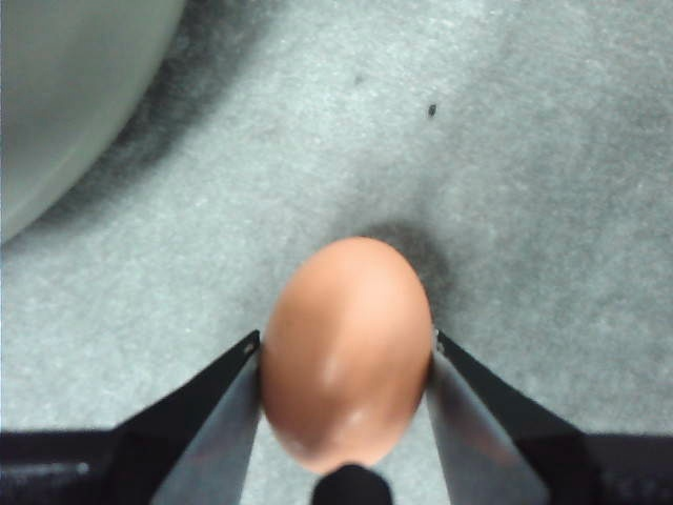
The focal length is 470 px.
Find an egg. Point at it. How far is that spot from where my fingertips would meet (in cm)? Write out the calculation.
Where the fingertips would meet: pixel (344, 342), depth ~ 13.4 cm
Egg: pixel (344, 360), depth ~ 10.0 cm
Ahead = object depth - fingertip depth = 10.0 - 13.4 = -3.4 cm
Right of the fingertips ~ 0.0 cm
Down from the fingertips ~ -0.3 cm
Straight-line distance = sqrt(ahead**2 + right**2 + down**2) = sqrt((-3.4)**2 + 0.0**2 + (-0.3)**2) = 3.4 cm
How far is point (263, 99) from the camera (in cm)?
15.0
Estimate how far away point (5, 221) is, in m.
0.117
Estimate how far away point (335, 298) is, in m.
0.107
